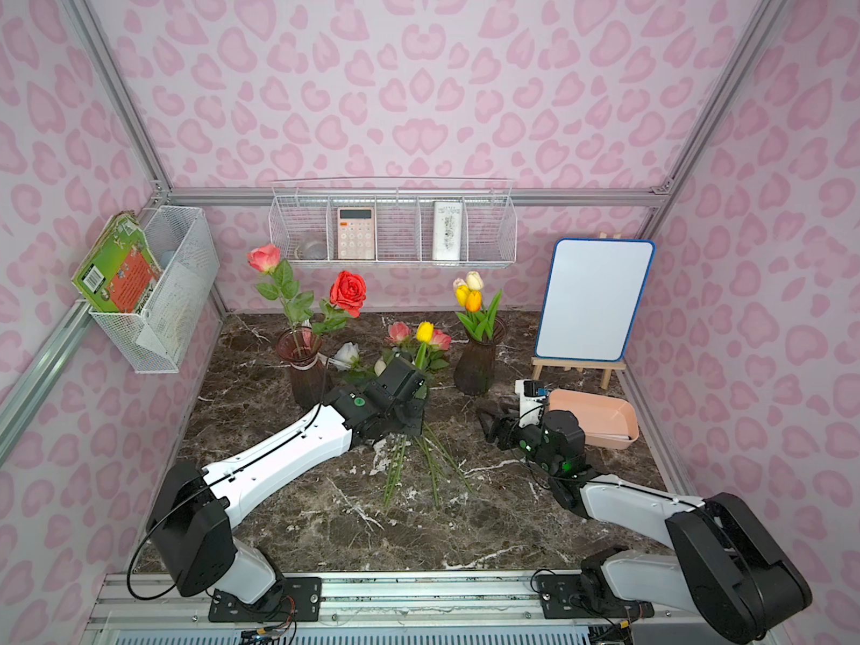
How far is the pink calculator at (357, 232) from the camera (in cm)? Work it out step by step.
Endpoints: (357, 205), (357, 260)
Physical span ≈ 12.7 cm
Span in the image = 260 - 205 = 55 px
Focal length ≈ 400 px
Depth = focal length * physical span / span in the image = 400 * 12.7 / 55 = 92.4 cm
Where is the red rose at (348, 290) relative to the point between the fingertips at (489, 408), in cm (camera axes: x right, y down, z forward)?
-29.2, -23.9, -14.3
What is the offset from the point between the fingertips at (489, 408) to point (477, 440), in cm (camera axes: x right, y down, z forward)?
-1.0, 8.8, 7.6
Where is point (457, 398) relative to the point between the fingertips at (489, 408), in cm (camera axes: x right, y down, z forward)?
-4.4, -0.2, 15.0
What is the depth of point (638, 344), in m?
1.134
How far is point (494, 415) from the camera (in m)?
0.799
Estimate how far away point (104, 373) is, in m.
0.791
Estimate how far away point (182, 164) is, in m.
0.924
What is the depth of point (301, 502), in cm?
87.1
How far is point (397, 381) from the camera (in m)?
0.605
